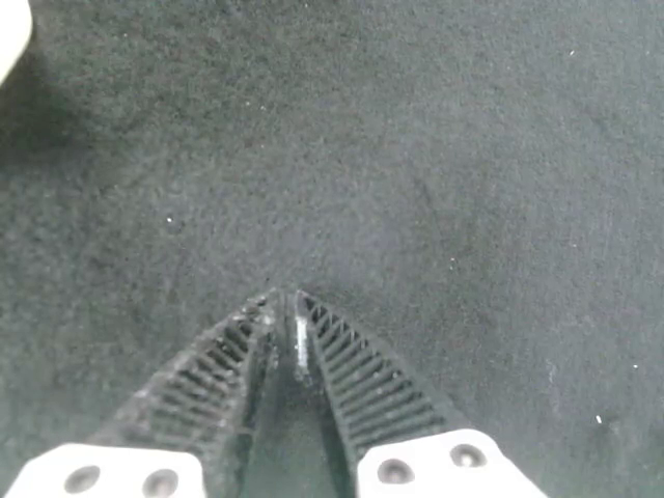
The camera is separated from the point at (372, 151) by 0.166m.
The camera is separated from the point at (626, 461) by 0.184m.
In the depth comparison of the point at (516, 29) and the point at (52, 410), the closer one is the point at (52, 410).
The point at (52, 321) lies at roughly 0.127m from the camera.
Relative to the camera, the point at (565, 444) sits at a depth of 0.176m.
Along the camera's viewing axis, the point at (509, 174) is 0.184m out.
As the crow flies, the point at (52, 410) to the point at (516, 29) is 0.212m.
